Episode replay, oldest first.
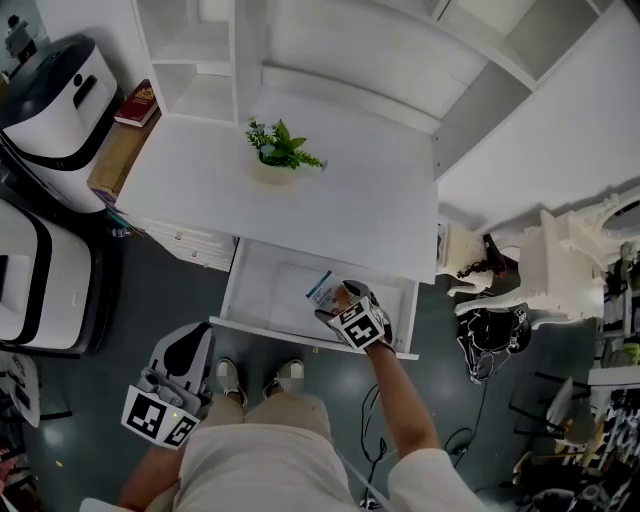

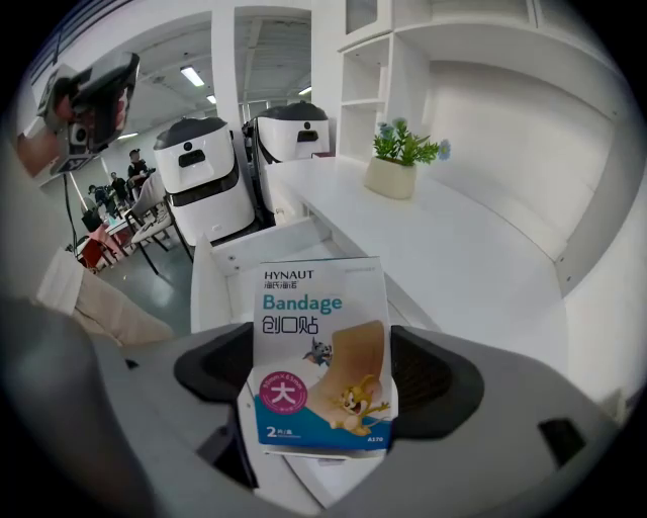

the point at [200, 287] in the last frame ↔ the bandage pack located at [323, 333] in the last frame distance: 19.5 cm
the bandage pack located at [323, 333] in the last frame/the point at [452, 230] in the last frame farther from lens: the point at [452, 230] in the last frame
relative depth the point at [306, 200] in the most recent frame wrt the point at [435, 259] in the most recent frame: 12.2 cm
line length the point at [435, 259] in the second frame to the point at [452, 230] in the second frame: 11.9 cm
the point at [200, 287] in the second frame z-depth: 17.8 cm
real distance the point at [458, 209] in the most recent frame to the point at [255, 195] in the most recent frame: 170.3 cm
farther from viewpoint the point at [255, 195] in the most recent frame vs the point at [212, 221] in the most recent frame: the point at [255, 195] in the most recent frame
